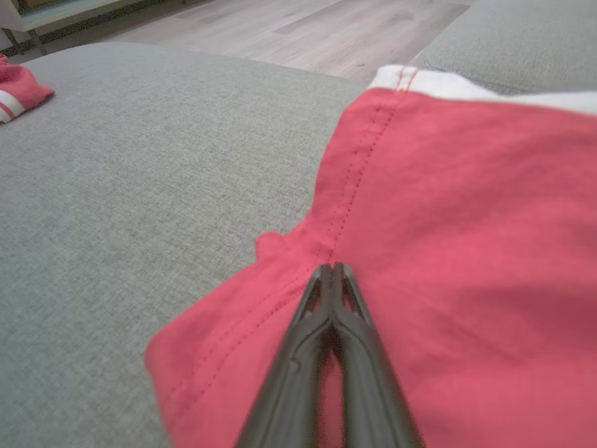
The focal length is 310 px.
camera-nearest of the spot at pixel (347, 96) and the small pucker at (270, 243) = small pucker at (270, 243)
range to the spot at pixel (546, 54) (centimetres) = 33
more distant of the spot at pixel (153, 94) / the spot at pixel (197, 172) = spot at pixel (153, 94)
